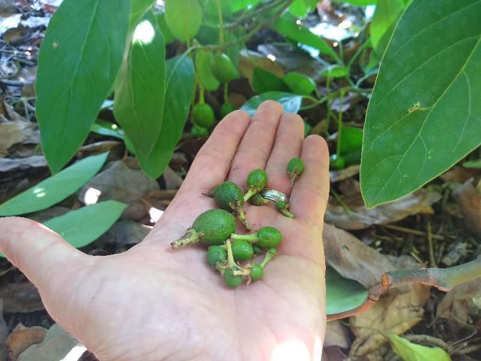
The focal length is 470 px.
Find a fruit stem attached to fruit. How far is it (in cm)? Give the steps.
Position in the image: (187, 239)
Endpoints: (171, 245), (202, 231)
Span in the image = sqrt((202 - 171)^2 + (245 - 231)^2) = 34 px
Actual span ≈ 2.0 cm
Distance from the camera = focal length * actual span / span in the image = 470 * 2.0 / 34 = 27.6 cm
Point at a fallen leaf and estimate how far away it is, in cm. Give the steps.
Position in the image: (377, 211)
Endpoints: (324, 217), (439, 198)
Span in the image = sqrt((439 - 324)^2 + (217 - 198)^2) = 117 px
Actual span ≈ 10.2 cm
Distance from the camera = focal length * actual span / span in the image = 470 * 10.2 / 117 = 41.0 cm
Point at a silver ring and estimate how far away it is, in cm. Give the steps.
Position in the image: (274, 195)
Endpoints: (259, 192), (288, 199)
Span in the image = sqrt((288 - 259)^2 + (199 - 192)^2) = 30 px
Actual span ≈ 2.2 cm
Distance from the camera = focal length * actual span / span in the image = 470 * 2.2 / 30 = 34.5 cm
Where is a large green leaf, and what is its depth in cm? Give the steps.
Position in the image: (142, 86)
Endpoints: (137, 151), (150, 10)
Span in the image = sqrt((150 - 137)^2 + (151 - 10)^2) = 142 px
Actual span ≈ 9.4 cm
Distance from the camera = focal length * actual span / span in the image = 470 * 9.4 / 142 = 31.1 cm
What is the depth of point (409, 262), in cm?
37.1
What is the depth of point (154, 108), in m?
0.310
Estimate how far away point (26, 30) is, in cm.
51.4
